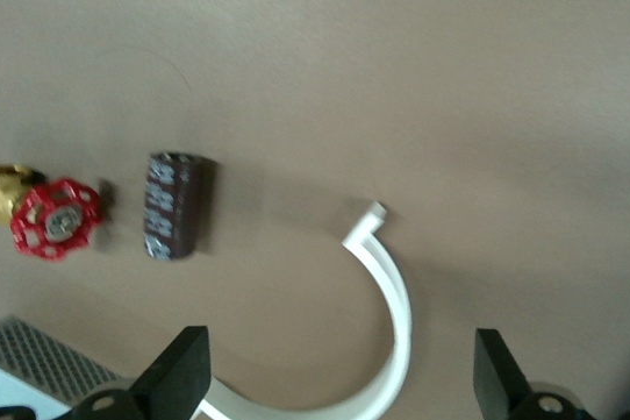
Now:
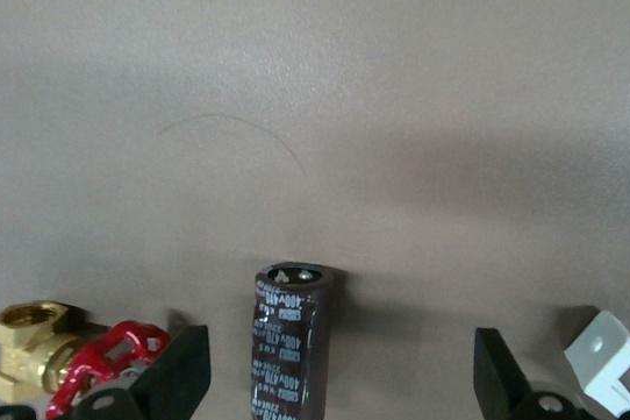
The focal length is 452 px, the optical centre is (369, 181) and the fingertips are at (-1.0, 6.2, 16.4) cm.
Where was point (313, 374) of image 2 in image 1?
[184, 220]
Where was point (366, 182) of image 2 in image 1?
[232, 102]
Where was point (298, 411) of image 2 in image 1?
[171, 243]
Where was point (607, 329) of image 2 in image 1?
[371, 207]
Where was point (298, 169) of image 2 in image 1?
[187, 90]
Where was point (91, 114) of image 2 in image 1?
[51, 38]
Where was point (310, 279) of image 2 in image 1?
[186, 161]
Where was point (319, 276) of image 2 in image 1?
[192, 159]
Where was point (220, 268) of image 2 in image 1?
[133, 152]
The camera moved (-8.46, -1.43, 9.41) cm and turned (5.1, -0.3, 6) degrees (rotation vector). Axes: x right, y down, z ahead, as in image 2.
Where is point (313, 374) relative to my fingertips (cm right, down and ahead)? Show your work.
Match in image 1: (184, 220)
Lens distortion: small
Without the rotation = (184, 220) rotated by (-5.1, 0.3, -6) degrees = (192, 280)
Shift in x = 192 - 313 = -121 px
Pixels from centre = 192 - 369 = -177 px
Depth = (focal length * move right - pixels from centre * move ahead) / shift = (452 * (-8.46) - (-177) * 9.41) / (-121) = (-3823.92 - (-1665.57)) / (-121) = -2158.35 / (-121) = 17.8 cm
Right of the camera = (x - centre x) * depth / focal length = (313 - 369) * 17.8 / 452 = -2.2 cm
Down from the camera = (y - centre y) * depth / focal length = (374 - 181) * 17.8 / 452 = 7.6 cm
Offset = (right, down, depth) - fingertips = (-2.2, 7.6, 17.8) - (-1.0, 6.2, 16.4) = (-1.2, 1.4, 1.4) cm
If I closed now, would that point be between the fingertips? maybe
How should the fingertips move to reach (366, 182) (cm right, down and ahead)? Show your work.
Match in image 1: (232, 102)
Lens distortion: small
Without the rotation = (232, 102) rotated by (-5.1, 0.3, -6) degrees = (231, 157)
Shift in x = 231 - 366 = -135 px
Pixels from centre = 231 - 369 = -138 px
Depth = (focal length * move right - pixels from centre * move ahead) / shift = (452 * (-8.46) - (-138) * 9.41) / (-135) = (-3823.92 - (-1298.58)) / (-135) = -2525.34 / (-135) = 18.7 cm
Right of the camera = (x - centre x) * depth / focal length = (366 - 369) * 18.7 / 452 = -0.1 cm
Down from the camera = (y - centre y) * depth / focal length = (182 - 181) * 18.7 / 452 = 0.0 cm
Offset = (right, down, depth) - fingertips = (-0.1, 0.0, 18.7) - (-1.0, 6.2, 16.4) = (0.9, -6.2, 2.3) cm
If I closed now, would that point be between the fingertips? no
